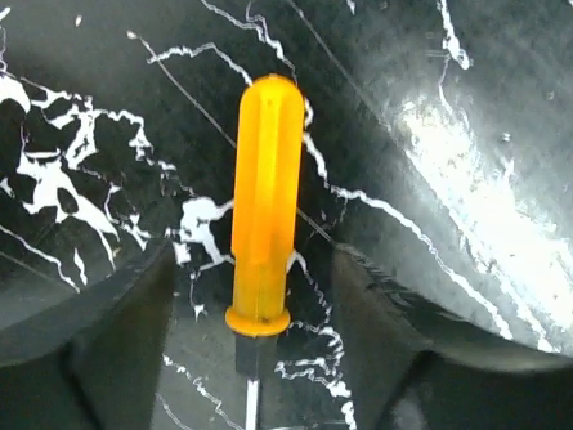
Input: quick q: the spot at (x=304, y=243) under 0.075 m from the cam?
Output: nope
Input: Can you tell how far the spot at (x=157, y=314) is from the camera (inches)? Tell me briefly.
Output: The camera is separated from the spot at (x=157, y=314) by 4.4 in.
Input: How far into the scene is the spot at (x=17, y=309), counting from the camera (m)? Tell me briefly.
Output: The camera is separated from the spot at (x=17, y=309) by 0.174 m.
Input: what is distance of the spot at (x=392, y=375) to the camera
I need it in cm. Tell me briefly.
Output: The estimated depth of the spot at (x=392, y=375) from the camera is 8.1 cm.
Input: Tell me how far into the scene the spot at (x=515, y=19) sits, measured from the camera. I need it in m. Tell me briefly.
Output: The camera is separated from the spot at (x=515, y=19) by 0.136 m.
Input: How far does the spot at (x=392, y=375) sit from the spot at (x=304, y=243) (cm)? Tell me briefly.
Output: Measured in 3D, the distance from the spot at (x=304, y=243) to the spot at (x=392, y=375) is 7.9 cm.
